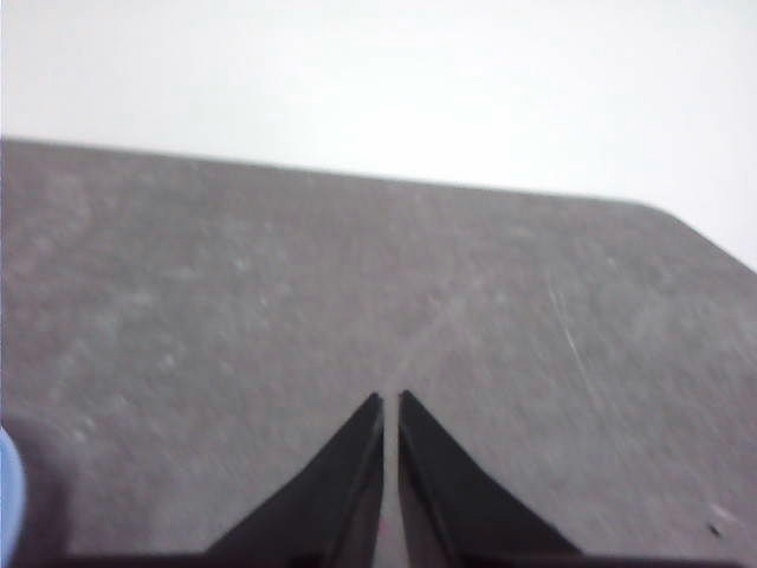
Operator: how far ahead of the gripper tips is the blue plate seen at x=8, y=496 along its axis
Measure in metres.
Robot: 0.066 m
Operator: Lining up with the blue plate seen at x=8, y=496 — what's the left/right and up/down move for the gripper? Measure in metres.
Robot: 0.155 m left / 0.087 m down
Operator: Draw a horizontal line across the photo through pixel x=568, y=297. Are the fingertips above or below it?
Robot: below
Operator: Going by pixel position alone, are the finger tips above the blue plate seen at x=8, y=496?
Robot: yes
